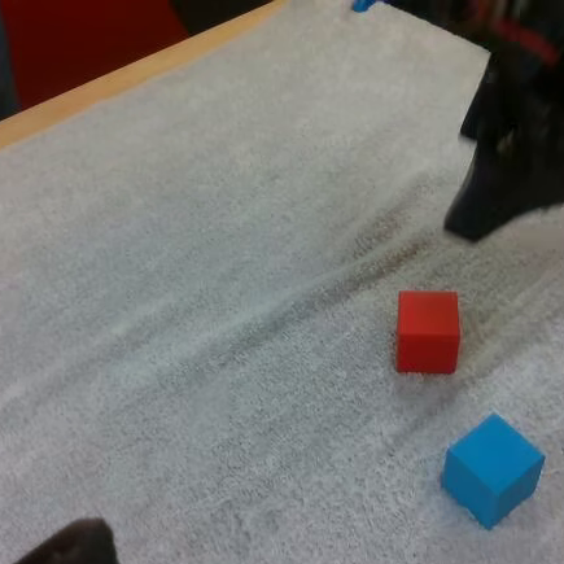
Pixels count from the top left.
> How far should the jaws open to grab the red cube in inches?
~1.7 in
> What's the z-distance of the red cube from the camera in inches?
~20.5 in
